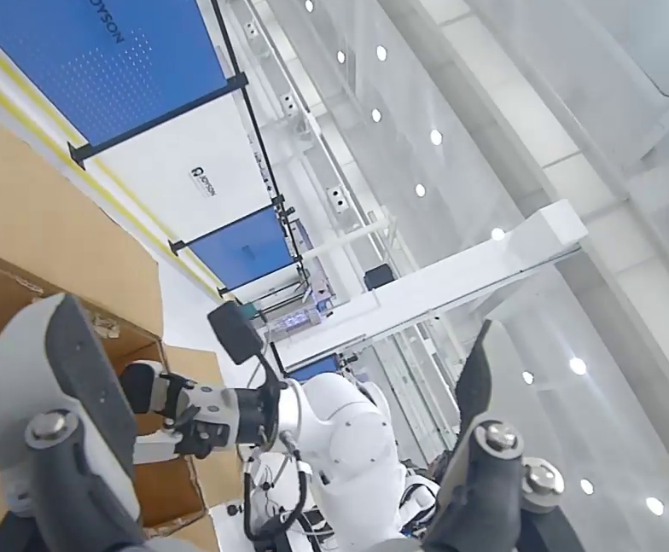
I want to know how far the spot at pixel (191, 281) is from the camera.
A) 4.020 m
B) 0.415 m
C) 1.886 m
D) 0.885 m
A)
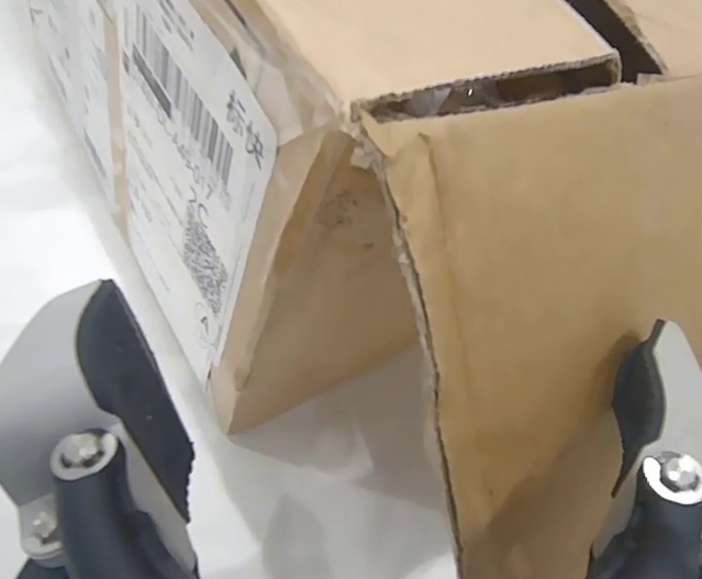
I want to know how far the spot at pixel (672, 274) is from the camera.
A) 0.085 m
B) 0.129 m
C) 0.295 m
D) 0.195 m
B)
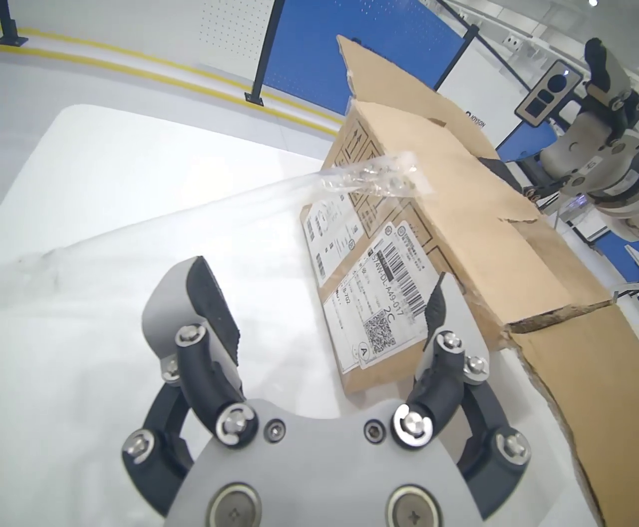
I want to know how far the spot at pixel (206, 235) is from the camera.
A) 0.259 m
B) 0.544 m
A)
